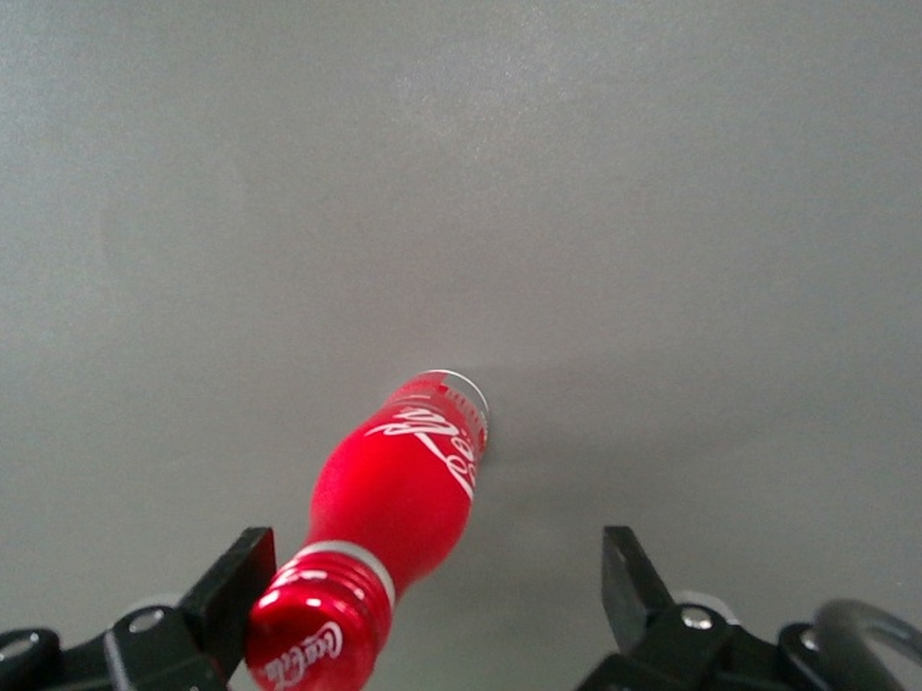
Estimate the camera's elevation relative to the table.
The camera is at 0.281 m.
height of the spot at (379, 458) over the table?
Its height is 0.125 m.
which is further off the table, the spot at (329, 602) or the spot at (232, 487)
It's the spot at (329, 602).
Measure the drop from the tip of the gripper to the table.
I'd estimate 0.135 m.
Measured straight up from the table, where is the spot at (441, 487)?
It's 0.123 m up.
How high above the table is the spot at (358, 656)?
It's 0.183 m up.
